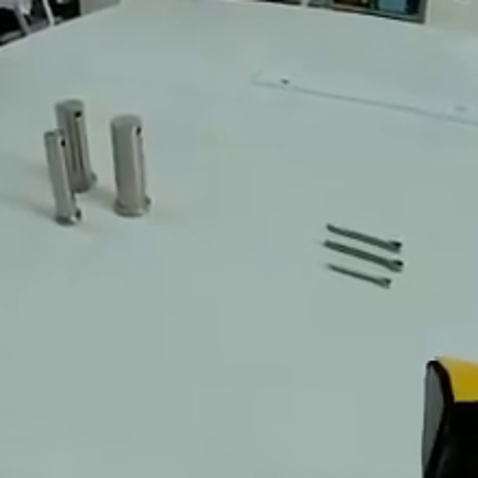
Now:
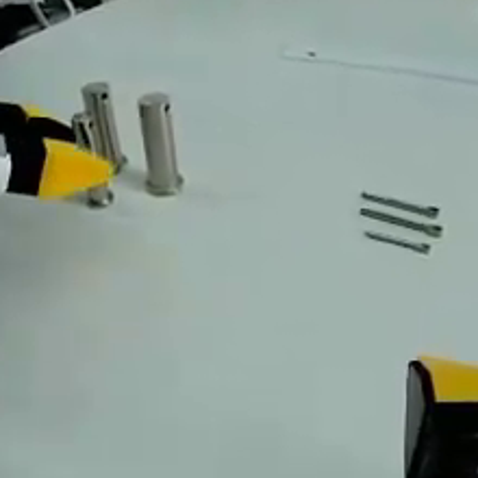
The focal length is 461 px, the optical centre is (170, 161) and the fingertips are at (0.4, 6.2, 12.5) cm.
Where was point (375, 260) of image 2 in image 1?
[338, 292]
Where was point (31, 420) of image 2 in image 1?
[10, 429]
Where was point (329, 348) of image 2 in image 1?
[290, 376]
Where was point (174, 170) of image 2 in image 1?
[143, 192]
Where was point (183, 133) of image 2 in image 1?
[153, 156]
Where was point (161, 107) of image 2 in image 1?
[133, 129]
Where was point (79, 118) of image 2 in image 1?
[51, 135]
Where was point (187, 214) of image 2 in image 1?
[155, 234]
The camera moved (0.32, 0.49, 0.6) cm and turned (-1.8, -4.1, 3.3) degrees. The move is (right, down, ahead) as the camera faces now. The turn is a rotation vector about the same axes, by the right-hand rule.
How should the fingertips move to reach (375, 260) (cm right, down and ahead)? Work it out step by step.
In image 1: (338, 292)
Lens distortion: too large to triangulate
Depth ~ 22.6 cm
Right of the camera ~ 11.0 cm
Down from the camera ~ 5.3 cm
Offset = (right, down, depth) - fingertips = (11.0, 5.3, 22.6) - (0.4, 6.2, 12.5) = (10.6, -0.9, 10.1) cm
Between the fingers? no
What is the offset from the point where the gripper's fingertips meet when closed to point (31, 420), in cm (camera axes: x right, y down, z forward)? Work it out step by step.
In image 1: (10, 429)
Lens distortion: too large to triangulate
Depth ~ 16.5 cm
Right of the camera ~ -5.8 cm
Down from the camera ~ 10.9 cm
Offset = (right, down, depth) - fingertips = (-5.8, 10.9, 16.5) - (0.4, 6.2, 12.5) = (-6.2, 4.7, 4.0) cm
Between the fingers? no
